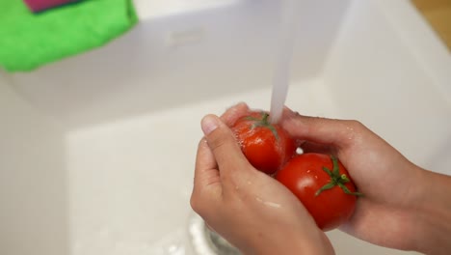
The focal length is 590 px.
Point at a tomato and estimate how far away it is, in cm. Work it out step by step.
Position in the image: (321, 187)
Edges: (292, 158), (349, 216)
Span in pixels = √((349 − 292)² + (216 − 158)²) = 81 px
Physical span ≈ 6.3 cm
Depth = focal length × physical span ÷ span in pixels = 590 × 6.3 ÷ 81 = 45.9 cm
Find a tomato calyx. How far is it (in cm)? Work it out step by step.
Position in the image: (336, 180)
Edges: (325, 166), (354, 195)
Span in pixels = √((354 − 325)² + (195 − 166)²) = 41 px
Physical span ≈ 3.2 cm
Depth = focal length × physical span ÷ span in pixels = 590 × 3.2 ÷ 41 = 46.0 cm
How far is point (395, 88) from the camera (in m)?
0.644
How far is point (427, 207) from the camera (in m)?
0.512
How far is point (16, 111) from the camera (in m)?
0.646
